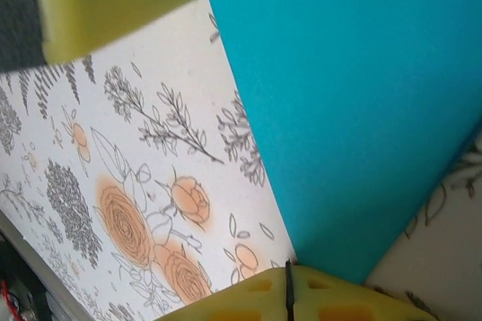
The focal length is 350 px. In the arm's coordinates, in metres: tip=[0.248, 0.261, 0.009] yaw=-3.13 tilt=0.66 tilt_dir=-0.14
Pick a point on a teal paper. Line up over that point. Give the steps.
Teal paper: at (374, 47)
Where the gripper would land: (292, 281)
Gap right in the image ≈ 0.020 m
Gap up in the image ≈ 0.061 m
Image right, in the arm's axes = (cos(yaw), sin(yaw)) = (cos(-3.13), sin(-3.13)) = (-1.000, -0.012)
Image up, in the arm's axes = (-sin(yaw), cos(yaw)) = (0.012, -1.000)
Move = gap right * image right + gap up * image up = 0.020 * (-1.000, -0.012) + 0.061 * (0.012, -1.000) = (-0.019, -0.061) m
New position = tip + move = (0.248, 0.261) + (-0.019, -0.061) = (0.229, 0.200) m
Length of the move = sqrt((-0.019)^2 + (-0.061)^2) = 0.064 m
Lined up to begin with (within 0.02 m)? 0.064 >= 0.02, so no
